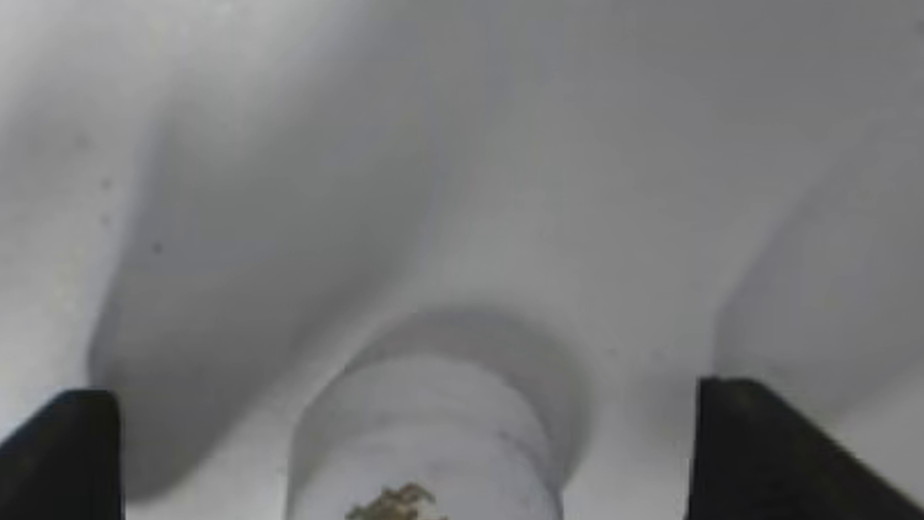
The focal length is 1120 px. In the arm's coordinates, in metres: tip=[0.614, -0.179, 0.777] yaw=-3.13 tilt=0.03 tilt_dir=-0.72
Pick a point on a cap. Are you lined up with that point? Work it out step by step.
Cap: at (427, 502)
Where the gripper would land: (411, 469)
Offset right in the image ≈ 0.002 m
Offset up in the image ≈ 0.006 m (as if seen from straight overhead; perspective puts the point's pixel below the landing spot)
Image right, in the arm's axes = (cos(yaw), sin(yaw)) = (cos(-3.13), sin(-3.13)) = (-1.000, -0.012)
Image up, in the arm's axes = (-sin(yaw), cos(yaw)) = (0.012, -1.000)
Move = offset right × image right + offset up × image up = 0.002 × (-1.000, -0.012) + 0.006 × (0.012, -1.000) = (-0.002, -0.006) m
Goal = tip + move = (0.614, -0.179) + (-0.002, -0.006) = (0.612, -0.185) m
Distance to move = √((-0.002)² + (-0.006)²) = 0.006 m
Lined up (within 0.02 m)? 0.006 < 0.02, so yes
